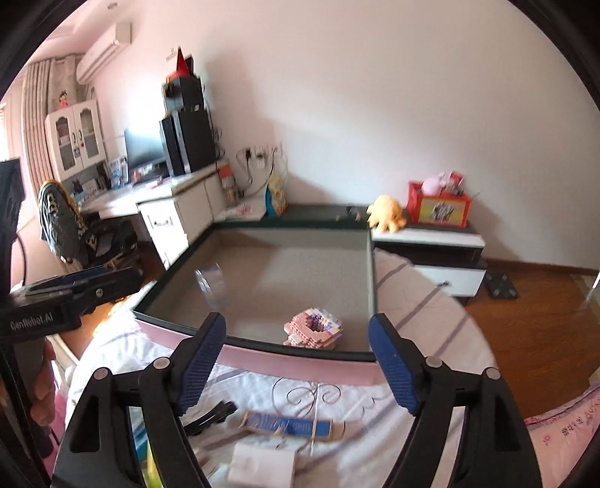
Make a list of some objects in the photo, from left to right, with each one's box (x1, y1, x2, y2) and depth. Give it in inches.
1. computer monitor: [124, 122, 166, 172], 49.1 in
2. black speaker: [160, 115, 185, 176], 38.7 in
3. black speaker: [163, 76, 204, 111], 35.3 in
4. black speaker: [172, 108, 216, 173], 43.4 in
5. blue rectangular package: [240, 411, 332, 441], 6.5 in
6. pink block toy: [284, 308, 342, 349], 9.2 in
7. orange octopus plush toy: [367, 195, 407, 233], 40.0 in
8. red toy box: [406, 182, 472, 227], 38.9 in

